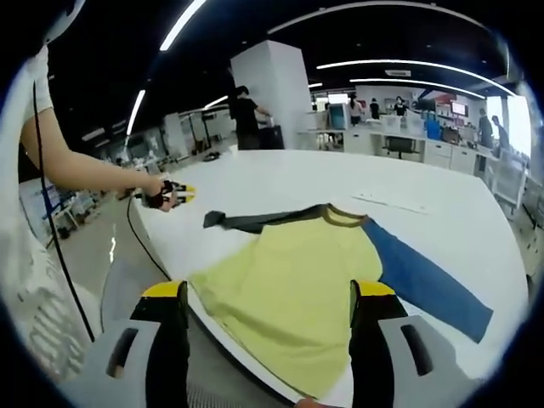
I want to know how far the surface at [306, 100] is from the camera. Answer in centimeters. 307.1cm.
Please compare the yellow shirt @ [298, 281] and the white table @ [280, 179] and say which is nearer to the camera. The yellow shirt.
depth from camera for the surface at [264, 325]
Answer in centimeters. 24.8cm.
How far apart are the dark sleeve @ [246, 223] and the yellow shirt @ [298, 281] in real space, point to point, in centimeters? 27.5cm.
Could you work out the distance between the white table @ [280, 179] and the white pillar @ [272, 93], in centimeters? 252.4cm.
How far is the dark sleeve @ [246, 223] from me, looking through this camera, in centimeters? 55.0cm.
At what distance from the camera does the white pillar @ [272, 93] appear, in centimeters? 265.5cm.
